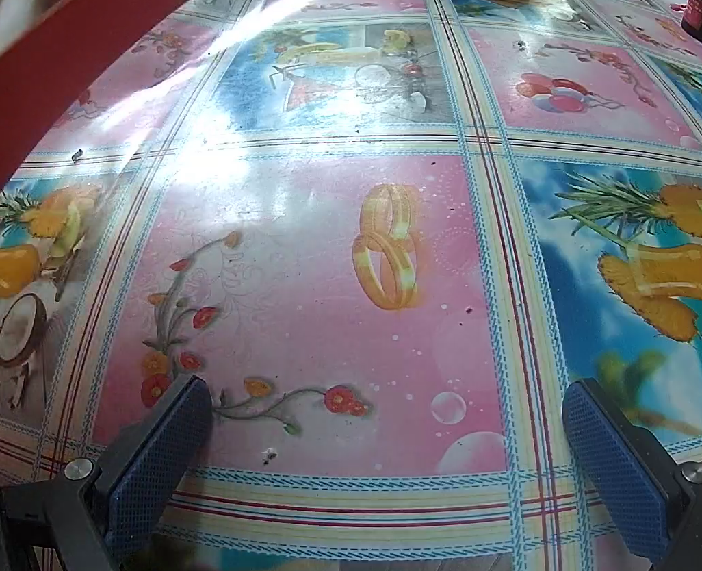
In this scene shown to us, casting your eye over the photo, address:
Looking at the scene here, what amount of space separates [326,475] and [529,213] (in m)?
0.117

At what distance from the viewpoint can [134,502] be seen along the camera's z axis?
7.0 cm

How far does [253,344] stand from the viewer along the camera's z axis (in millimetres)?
128

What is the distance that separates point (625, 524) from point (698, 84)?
0.332m

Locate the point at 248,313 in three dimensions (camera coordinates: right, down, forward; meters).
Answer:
(-0.034, 0.009, 0.134)

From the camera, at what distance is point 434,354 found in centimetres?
12.2

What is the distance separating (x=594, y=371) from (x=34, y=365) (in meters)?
0.198

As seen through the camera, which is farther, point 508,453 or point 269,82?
point 269,82

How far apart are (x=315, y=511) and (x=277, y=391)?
0.119ft

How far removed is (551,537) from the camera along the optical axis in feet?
0.291

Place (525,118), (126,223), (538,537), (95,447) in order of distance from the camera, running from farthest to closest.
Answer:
1. (525,118)
2. (126,223)
3. (95,447)
4. (538,537)

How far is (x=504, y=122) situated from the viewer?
18.0 cm

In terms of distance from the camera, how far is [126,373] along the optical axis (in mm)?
124

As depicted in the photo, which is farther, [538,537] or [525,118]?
[525,118]

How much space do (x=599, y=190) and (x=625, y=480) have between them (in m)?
0.128

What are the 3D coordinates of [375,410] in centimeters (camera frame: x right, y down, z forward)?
(0.6, 3.5, 11.4)

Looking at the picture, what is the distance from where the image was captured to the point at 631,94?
19.7 cm

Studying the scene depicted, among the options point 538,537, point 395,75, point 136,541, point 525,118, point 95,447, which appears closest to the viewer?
point 136,541

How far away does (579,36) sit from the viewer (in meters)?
0.244

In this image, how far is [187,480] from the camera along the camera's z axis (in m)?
0.106

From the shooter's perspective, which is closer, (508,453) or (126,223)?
(508,453)

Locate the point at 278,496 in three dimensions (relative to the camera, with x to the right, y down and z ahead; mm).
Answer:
(-20, 57, 102)

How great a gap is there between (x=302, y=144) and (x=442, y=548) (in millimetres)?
162
